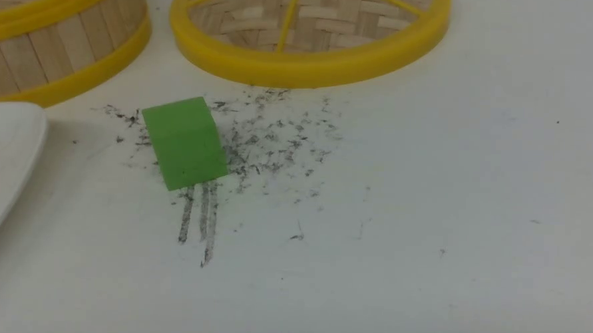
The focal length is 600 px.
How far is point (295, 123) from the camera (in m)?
0.383
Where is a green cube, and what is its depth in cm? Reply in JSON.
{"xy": [181, 125], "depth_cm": 32.6}
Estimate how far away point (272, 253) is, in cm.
30.0
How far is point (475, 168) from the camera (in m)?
0.341
